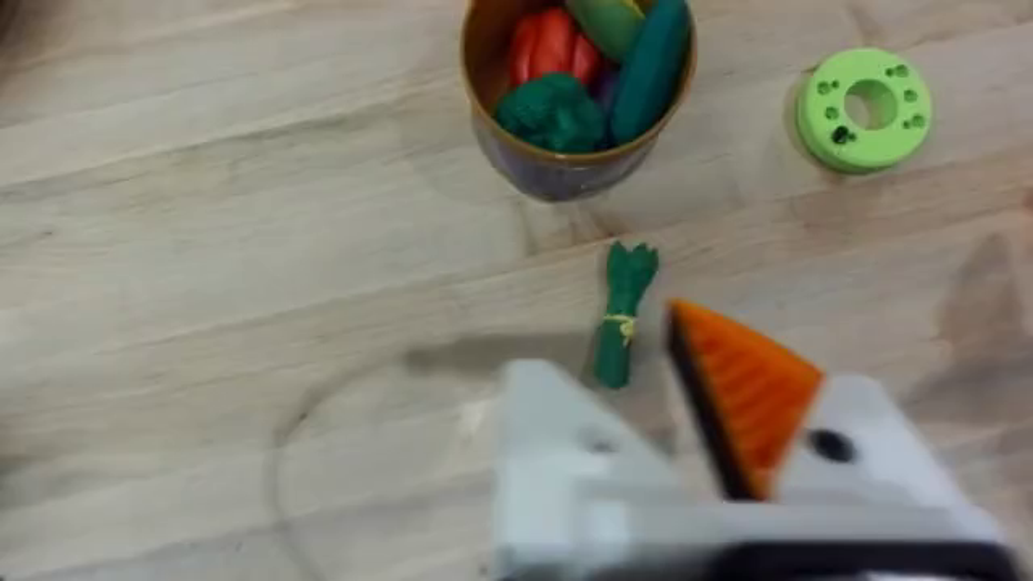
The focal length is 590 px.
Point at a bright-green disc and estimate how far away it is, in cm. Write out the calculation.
Location: (865, 78)
Opposite edges: (798, 110), (932, 110)
Apparent size = 932 − 798 = 134 px
True size ≈ 9.1 cm
Depth = focal length × true size / apparent size = 590 × 9.1 / 134 = 40.1 cm
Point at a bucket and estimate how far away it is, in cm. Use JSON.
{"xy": [554, 176], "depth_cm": 36.4}
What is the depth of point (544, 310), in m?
0.415
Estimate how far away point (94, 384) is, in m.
0.412
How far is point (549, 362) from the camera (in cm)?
41.0
